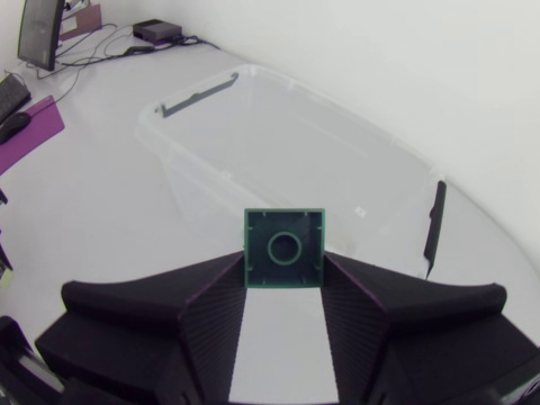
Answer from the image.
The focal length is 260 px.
Euclidean distance the point at (137, 14) to the dark green brick at (285, 246): 149.4 centimetres.
line length the point at (78, 154) to the point at (234, 190): 41.7 centimetres.
distance from the point at (75, 243) to the point at (277, 385): 32.9 centimetres.
the point at (255, 28) to the point at (90, 115) straight line: 51.4 centimetres.
the dark green brick at (285, 246) depth estimate: 10.0 centimetres.
far object the point at (137, 14) vs the point at (75, 243): The point at (137, 14).
the point at (234, 190) range from camera: 17.9 centimetres.
the point at (255, 28) depth (from camera): 62.7 centimetres.
